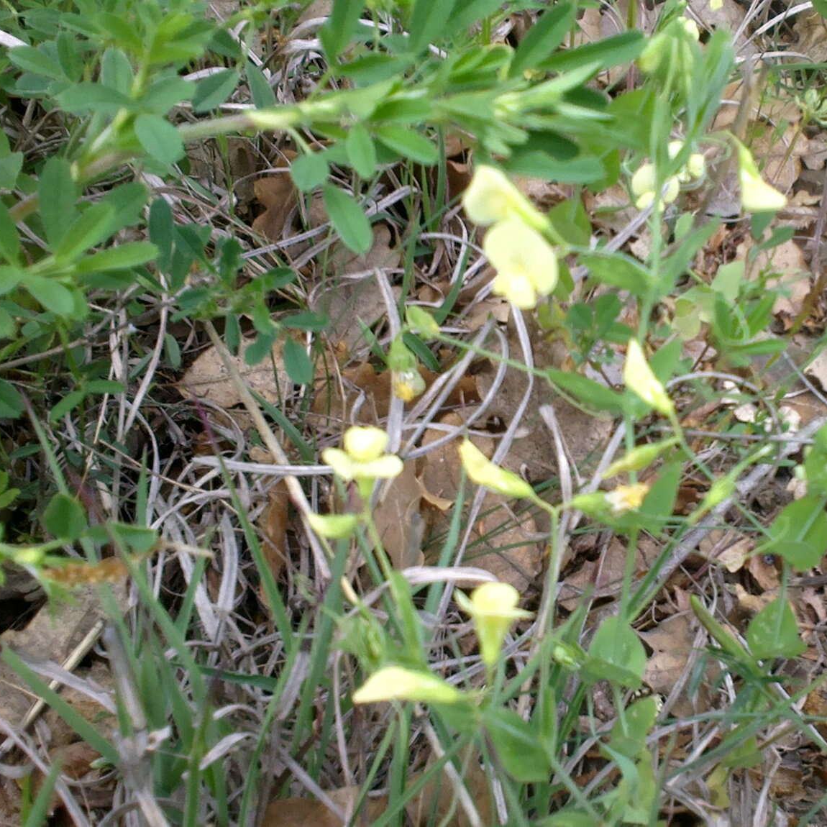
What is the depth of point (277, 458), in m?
0.249
